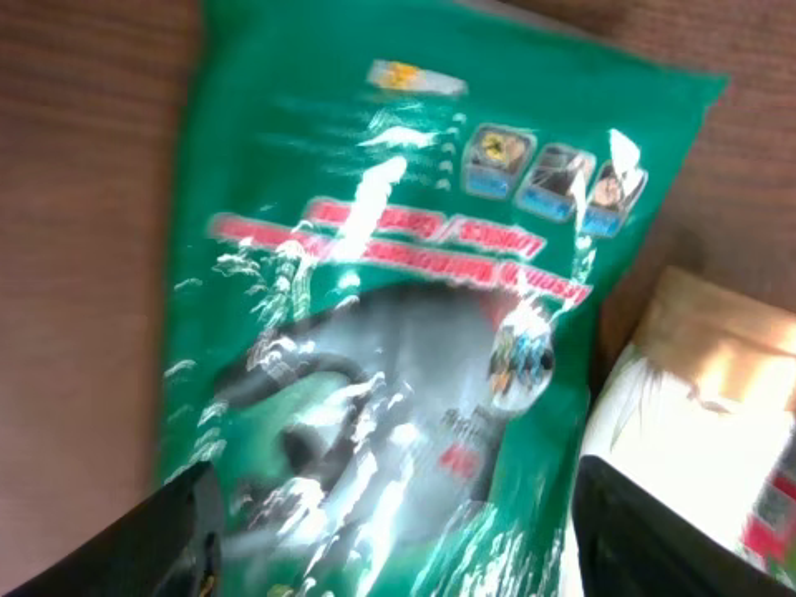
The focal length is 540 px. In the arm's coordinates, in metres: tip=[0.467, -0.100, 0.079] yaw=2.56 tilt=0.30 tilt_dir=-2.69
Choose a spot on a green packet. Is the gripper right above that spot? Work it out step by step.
Green packet: at (430, 148)
Going straight down, the gripper lands at: (364, 373)
Gap right in the picture ≈ 0.018 m
Gap up in the picture ≈ 0.062 m
Picture right, in the arm's axes = (cos(yaw), sin(yaw)) = (cos(2.56), sin(2.56)) = (-0.836, 0.549)
Picture up, in the arm's axes = (-sin(yaw), cos(yaw)) = (-0.549, -0.836)
Move = gap right * picture right + gap up * picture up = 0.018 * (-0.836, 0.549) + 0.062 * (-0.549, -0.836) = (-0.049, -0.042) m
Target = tip + move = (0.467, -0.100) + (-0.049, -0.042) = (0.418, -0.142) m
Distance to move = sqrt((-0.049)^2 + (-0.042)^2) = 0.065 m
Lined up (within 0.02 m)? 0.065 >= 0.02, so no
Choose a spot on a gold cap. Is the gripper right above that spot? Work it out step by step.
Gold cap: at (737, 345)
Going straight down, the gripper lands at: (364, 373)
Gap right in the picture ≈ 0.101 m
Gap up in the picture ≈ 0.010 m
Picture right, in the arm's axes = (cos(yaw), sin(yaw)) = (cos(2.56), sin(2.56)) = (-0.836, 0.549)
Picture up, in the arm's axes = (-sin(yaw), cos(yaw)) = (-0.549, -0.836)
Move = gap right * picture right + gap up * picture up = 0.101 * (-0.836, 0.549) + 0.010 * (-0.549, -0.836) = (-0.090, 0.047) m
Target = tip + move = (0.467, -0.100) + (-0.090, 0.047) = (0.377, -0.053) m
Distance to move = sqrt((-0.090)^2 + 0.047^2) = 0.102 m
Lined up (within 0.02 m)? 0.102 >= 0.02, so no
